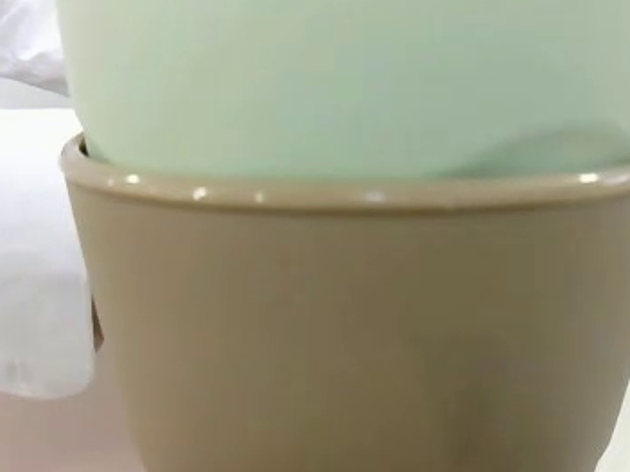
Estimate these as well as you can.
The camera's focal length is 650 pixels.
depth of pixel (318,358) = 6.1 centimetres
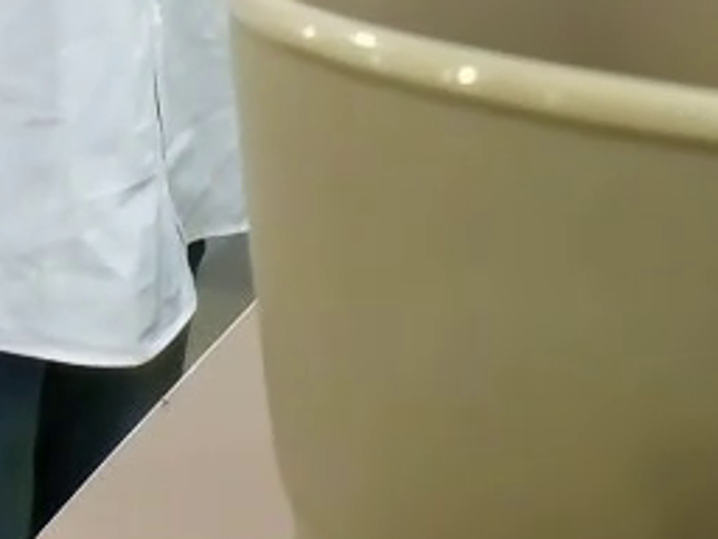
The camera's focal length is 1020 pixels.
depth of pixel (595,383) = 5.5 centimetres
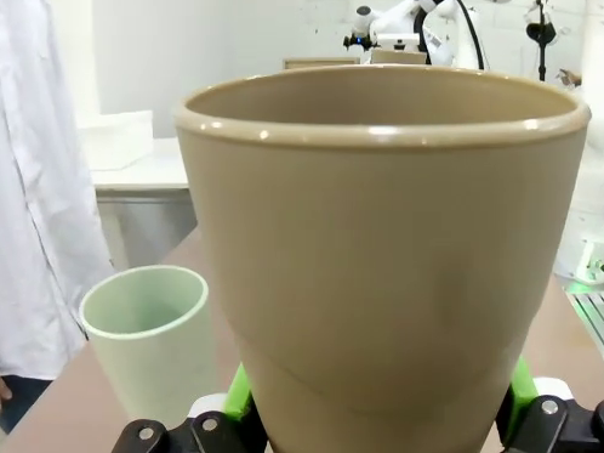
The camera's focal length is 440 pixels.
depth of pixel (46,109) = 57.3 centimetres
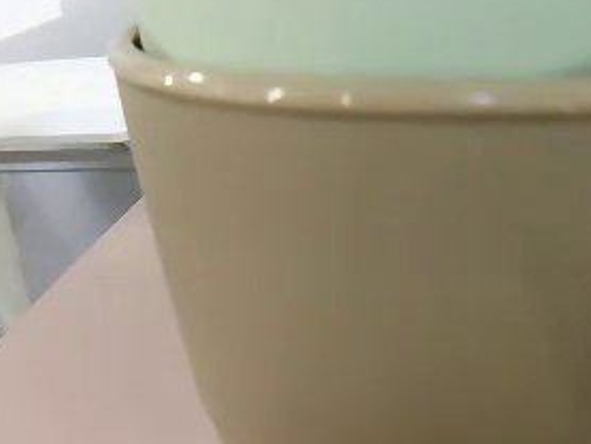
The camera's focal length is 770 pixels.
depth of pixel (41,126) = 122.2 centimetres
